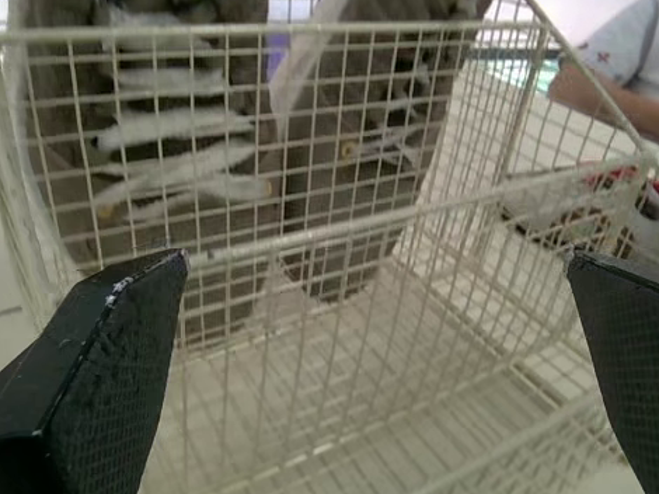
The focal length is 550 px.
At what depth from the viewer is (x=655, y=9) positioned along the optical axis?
105.5 centimetres

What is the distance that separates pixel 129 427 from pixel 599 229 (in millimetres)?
269

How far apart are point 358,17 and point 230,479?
0.697 ft

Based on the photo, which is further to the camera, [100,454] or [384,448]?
[384,448]

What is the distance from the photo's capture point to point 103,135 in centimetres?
20.1

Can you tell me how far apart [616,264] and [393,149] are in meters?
0.20

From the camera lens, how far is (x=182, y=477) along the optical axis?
0.25m

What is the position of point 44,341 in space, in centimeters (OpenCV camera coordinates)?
(-3.3, 1.1, 6.5)

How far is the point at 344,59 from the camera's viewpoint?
9.35 inches

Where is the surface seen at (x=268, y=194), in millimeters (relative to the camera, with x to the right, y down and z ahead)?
(-28, -25, 256)

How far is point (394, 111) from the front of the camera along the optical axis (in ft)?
0.90

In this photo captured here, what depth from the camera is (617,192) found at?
10.31 inches

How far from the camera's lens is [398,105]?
0.27 m

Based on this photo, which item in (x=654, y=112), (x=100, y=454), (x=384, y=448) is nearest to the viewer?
(x=100, y=454)

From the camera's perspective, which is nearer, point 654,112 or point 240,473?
point 240,473

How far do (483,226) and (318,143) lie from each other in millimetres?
139

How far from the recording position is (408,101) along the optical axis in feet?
0.86

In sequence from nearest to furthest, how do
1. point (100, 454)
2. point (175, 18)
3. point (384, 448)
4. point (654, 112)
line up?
point (100, 454)
point (175, 18)
point (384, 448)
point (654, 112)

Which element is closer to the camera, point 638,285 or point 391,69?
point 638,285

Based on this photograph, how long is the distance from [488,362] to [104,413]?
0.29m

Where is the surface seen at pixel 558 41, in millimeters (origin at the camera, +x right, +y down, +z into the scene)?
(111, -100, 263)

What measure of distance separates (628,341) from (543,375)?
26.0cm

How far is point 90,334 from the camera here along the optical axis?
65 mm
